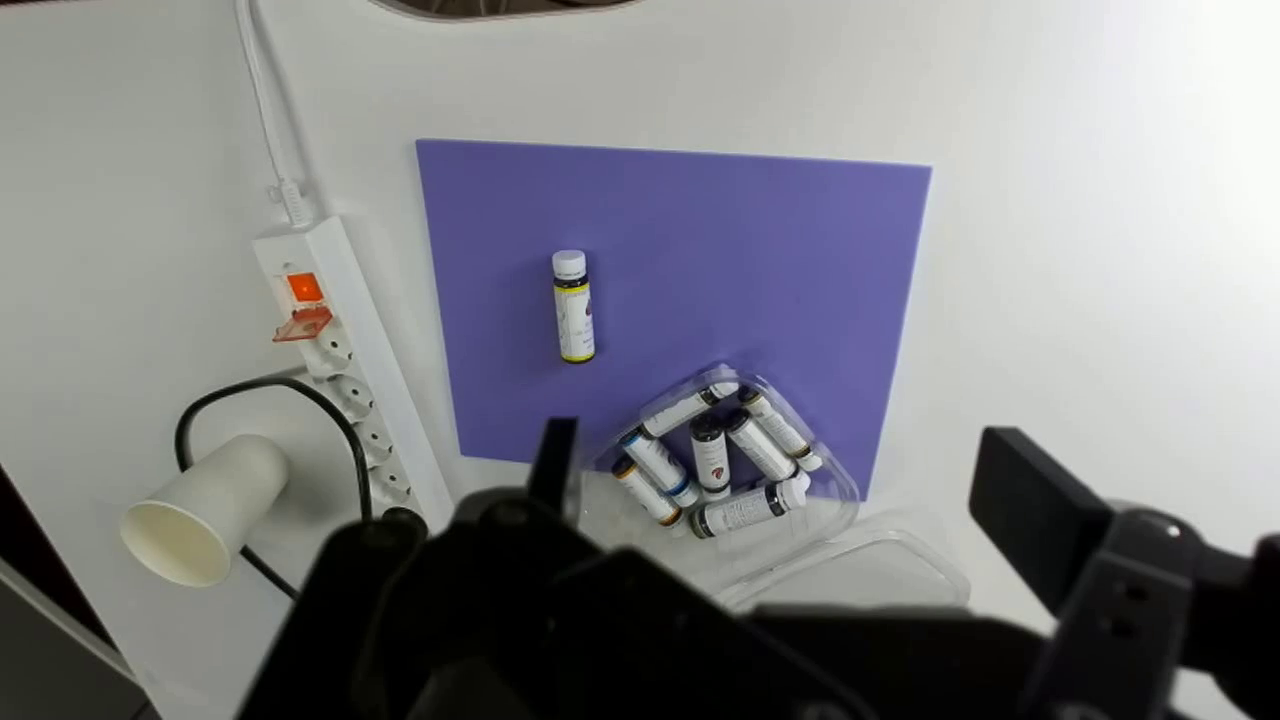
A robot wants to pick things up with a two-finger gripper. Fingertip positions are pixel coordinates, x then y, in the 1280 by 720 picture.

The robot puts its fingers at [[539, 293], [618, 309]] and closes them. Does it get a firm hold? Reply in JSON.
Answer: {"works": true}

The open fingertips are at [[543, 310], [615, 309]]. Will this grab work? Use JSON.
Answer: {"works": true}

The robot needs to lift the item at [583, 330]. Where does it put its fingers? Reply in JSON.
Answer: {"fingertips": [[548, 300], [608, 302]]}

